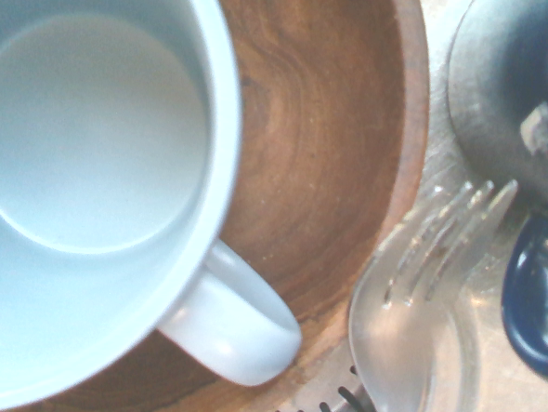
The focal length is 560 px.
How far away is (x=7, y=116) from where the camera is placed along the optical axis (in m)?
0.170

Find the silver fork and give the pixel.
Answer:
[414, 307]

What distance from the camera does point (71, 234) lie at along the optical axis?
17.2 cm

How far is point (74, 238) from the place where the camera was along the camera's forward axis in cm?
17.2

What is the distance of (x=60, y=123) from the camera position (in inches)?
6.68

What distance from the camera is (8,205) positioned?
172 millimetres

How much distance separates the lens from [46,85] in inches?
6.62

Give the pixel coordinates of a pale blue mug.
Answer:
(89,167)

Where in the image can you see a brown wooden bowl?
(332, 149)
